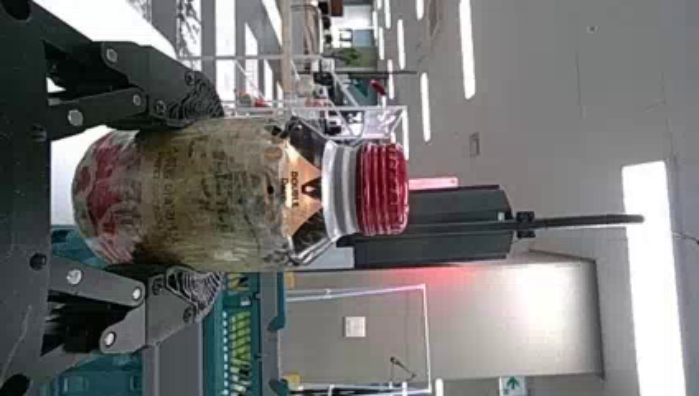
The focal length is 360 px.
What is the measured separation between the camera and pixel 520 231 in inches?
59.90

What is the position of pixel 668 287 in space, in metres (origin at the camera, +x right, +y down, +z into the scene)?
(1.490, 0.427, 1.652)

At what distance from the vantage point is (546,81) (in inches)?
112.83

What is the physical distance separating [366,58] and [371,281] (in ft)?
20.78

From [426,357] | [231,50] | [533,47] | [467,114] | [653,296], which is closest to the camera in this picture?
[653,296]

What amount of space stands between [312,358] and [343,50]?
6.71 meters

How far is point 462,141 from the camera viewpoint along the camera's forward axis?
4676 mm

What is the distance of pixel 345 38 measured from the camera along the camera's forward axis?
7.63 metres

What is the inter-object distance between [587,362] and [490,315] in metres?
0.67

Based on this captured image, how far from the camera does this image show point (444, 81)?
5.43 m

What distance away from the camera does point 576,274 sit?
7.411 ft

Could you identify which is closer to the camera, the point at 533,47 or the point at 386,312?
the point at 386,312

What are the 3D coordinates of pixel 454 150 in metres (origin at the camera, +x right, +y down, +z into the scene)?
(1.448, -0.632, 4.950)

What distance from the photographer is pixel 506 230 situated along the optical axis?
59.55 inches

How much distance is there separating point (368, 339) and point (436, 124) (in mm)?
4355

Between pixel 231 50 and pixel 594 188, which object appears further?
pixel 231 50

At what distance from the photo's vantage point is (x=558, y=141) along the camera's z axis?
269.5 centimetres

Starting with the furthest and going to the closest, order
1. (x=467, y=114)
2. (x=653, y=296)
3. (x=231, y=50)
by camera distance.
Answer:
(x=467, y=114) > (x=231, y=50) > (x=653, y=296)

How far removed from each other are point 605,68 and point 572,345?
1761mm

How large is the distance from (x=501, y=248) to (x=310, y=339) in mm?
1317

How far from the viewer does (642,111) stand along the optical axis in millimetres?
1939

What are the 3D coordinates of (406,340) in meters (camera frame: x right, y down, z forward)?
(0.357, 0.907, 2.241)

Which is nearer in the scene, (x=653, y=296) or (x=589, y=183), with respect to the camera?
(x=653, y=296)
